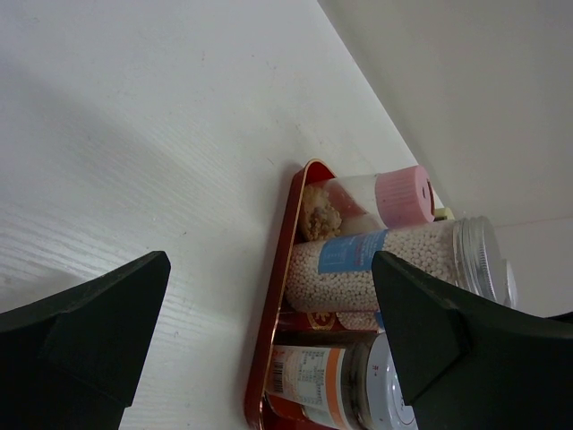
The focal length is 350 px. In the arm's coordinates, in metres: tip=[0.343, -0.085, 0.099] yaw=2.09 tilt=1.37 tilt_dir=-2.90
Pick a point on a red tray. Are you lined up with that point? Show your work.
Red tray: at (263, 414)
Spot straight below the gripper: (152, 280)
Offset right in the picture ≈ 0.096 m
Offset up in the picture ≈ -0.081 m
Picture right, in the arm's axes = (cos(yaw), sin(yaw)) = (cos(2.09), sin(2.09)) = (-0.496, 0.868)
Picture up, in the arm's axes = (-sin(yaw), cos(yaw)) = (-0.868, -0.496)
Move = offset right · picture right + offset up · picture up = 0.096 · (-0.496, 0.868) + (-0.081) · (-0.868, -0.496) = (0.023, 0.124) m
Target = tip + move = (0.343, -0.085) + (0.023, 0.124) = (0.366, 0.039) m
Distance to move = √(0.023² + 0.124²) = 0.126 m
Lined up (within 0.02 m)? 0.126 ≥ 0.02, so no
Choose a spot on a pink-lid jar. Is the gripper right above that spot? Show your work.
Pink-lid jar: at (351, 205)
Spot straight below the gripper: (152, 280)
Offset right in the picture ≈ 0.145 m
Offset up in the picture ≈ 0.077 m
Picture right, in the arm's axes = (cos(yaw), sin(yaw)) = (cos(2.09), sin(2.09)) = (-0.496, 0.868)
Picture up, in the arm's axes = (-sin(yaw), cos(yaw)) = (-0.868, -0.496)
Move = offset right · picture right + offset up · picture up = 0.145 · (-0.496, 0.868) + 0.077 · (-0.868, -0.496) = (-0.139, 0.088) m
Target = tip + move = (0.343, -0.085) + (-0.139, 0.088) = (0.204, 0.003) m
Distance to move = √((-0.139)² + 0.088²) = 0.165 m
Lined up (within 0.02 m)? 0.165 ≥ 0.02, so no
